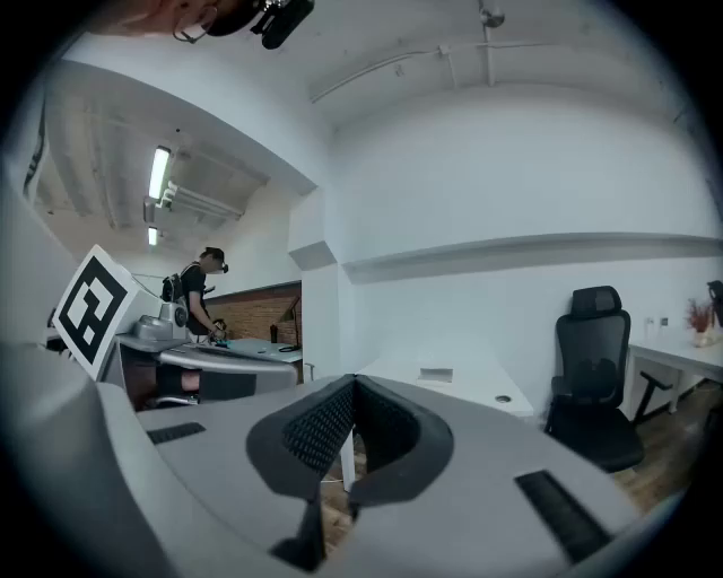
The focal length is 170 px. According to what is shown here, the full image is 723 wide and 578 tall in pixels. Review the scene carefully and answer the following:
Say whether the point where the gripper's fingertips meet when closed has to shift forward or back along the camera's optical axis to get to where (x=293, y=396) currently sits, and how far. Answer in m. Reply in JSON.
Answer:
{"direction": "back", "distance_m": 0.031}

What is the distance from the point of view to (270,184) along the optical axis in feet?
6.971

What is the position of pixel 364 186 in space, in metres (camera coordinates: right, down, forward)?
(0.029, -0.832, 1.269)

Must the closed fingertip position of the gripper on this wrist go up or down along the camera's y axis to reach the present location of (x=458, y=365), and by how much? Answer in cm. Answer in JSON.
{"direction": "down", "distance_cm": 40.7}

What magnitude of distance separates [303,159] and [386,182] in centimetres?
72.0

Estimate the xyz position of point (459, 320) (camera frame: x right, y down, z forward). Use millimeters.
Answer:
(637, 202, 1007)

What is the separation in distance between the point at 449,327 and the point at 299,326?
136.6cm

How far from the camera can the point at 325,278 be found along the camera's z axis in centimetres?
131.8

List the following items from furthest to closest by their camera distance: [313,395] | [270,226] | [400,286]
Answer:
1. [270,226]
2. [400,286]
3. [313,395]

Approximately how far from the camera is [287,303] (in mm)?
1789

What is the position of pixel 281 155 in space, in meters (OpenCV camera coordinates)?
(-0.577, -0.980, 0.996)

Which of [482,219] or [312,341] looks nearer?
[482,219]

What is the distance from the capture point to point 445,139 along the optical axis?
3.241 ft

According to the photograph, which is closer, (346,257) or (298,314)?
(346,257)

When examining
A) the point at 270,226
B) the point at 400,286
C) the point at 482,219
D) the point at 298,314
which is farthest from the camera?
the point at 270,226

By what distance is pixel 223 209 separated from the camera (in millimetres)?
2349

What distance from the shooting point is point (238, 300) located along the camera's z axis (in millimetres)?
2377

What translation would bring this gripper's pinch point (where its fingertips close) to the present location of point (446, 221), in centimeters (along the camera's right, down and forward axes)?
(54.1, -47.0, 85.0)

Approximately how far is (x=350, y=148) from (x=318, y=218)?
895mm

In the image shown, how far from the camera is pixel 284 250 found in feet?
5.623

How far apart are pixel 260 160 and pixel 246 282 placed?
1580mm

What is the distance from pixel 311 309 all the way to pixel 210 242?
4012mm

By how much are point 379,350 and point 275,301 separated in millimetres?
1362

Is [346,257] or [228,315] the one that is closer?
[346,257]

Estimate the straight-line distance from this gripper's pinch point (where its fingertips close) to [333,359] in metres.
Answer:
1.205

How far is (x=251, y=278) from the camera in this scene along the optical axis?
1996 mm

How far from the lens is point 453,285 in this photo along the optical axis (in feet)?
3.441
